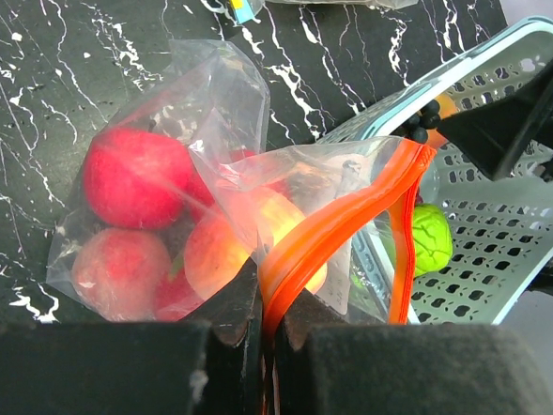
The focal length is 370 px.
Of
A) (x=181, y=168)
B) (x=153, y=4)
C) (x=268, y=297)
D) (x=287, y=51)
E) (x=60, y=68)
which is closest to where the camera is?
(x=268, y=297)

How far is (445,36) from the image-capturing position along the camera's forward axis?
19.75 inches

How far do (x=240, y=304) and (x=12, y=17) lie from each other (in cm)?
32.1

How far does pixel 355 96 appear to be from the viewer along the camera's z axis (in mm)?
434

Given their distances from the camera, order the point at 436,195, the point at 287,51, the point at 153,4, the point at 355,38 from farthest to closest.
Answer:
the point at 436,195 → the point at 355,38 → the point at 287,51 → the point at 153,4

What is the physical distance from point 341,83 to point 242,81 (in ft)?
0.41

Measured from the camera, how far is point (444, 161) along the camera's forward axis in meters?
0.47

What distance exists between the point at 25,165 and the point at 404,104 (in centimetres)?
28.7

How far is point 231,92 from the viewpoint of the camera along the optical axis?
35.6cm

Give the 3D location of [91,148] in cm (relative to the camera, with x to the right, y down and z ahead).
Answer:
(-14.6, -4.6, 28.8)

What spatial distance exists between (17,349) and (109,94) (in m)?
0.32

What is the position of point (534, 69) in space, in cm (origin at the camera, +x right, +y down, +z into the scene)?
(24.2, -12.9, 34.4)

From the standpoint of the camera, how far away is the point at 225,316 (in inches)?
3.21

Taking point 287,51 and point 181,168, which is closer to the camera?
point 181,168

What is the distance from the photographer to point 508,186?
411mm

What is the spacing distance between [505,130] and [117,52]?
0.32 m

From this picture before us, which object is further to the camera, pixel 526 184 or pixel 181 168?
pixel 526 184

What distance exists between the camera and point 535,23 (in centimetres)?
30.0

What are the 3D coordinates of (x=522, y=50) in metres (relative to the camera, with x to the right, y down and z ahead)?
(0.223, -0.143, 0.333)

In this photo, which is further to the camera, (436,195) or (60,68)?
(436,195)

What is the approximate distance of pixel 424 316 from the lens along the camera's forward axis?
32.3 cm

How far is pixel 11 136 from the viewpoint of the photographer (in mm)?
281

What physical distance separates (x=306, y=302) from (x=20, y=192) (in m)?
0.29
